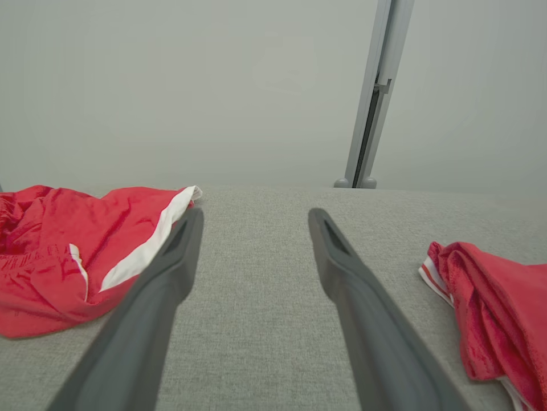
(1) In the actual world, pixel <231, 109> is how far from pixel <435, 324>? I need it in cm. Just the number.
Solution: 65.3
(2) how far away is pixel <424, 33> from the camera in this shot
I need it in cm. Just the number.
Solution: 65.6
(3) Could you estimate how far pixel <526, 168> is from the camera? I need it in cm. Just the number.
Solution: 83.1
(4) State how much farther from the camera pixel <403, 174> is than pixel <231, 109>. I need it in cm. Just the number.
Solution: 11.6
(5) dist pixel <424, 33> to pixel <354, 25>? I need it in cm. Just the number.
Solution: 17.2
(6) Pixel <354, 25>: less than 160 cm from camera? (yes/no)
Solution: yes
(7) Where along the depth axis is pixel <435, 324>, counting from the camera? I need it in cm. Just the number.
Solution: 22.3
